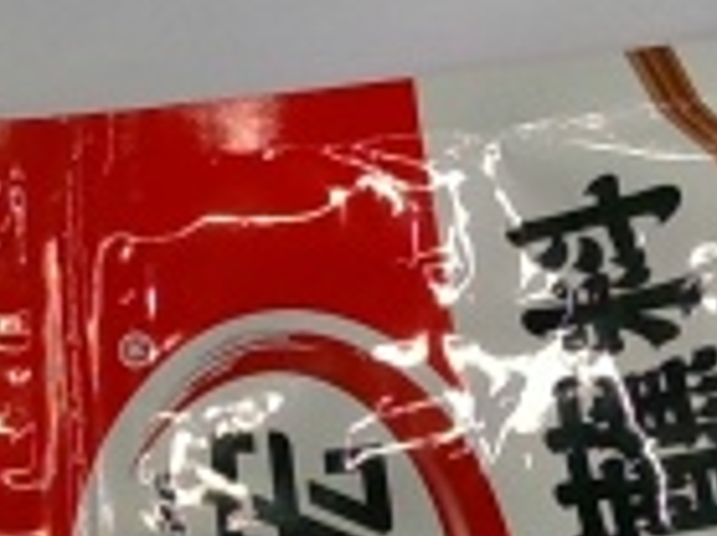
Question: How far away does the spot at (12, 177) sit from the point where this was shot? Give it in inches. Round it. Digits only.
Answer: 7

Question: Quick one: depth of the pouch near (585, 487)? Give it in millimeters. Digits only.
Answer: 162

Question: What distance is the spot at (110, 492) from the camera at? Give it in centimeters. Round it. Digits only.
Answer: 16

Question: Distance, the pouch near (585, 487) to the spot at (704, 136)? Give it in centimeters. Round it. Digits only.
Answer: 6

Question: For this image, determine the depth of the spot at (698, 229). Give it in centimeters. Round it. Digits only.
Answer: 17

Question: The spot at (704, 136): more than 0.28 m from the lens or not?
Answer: no

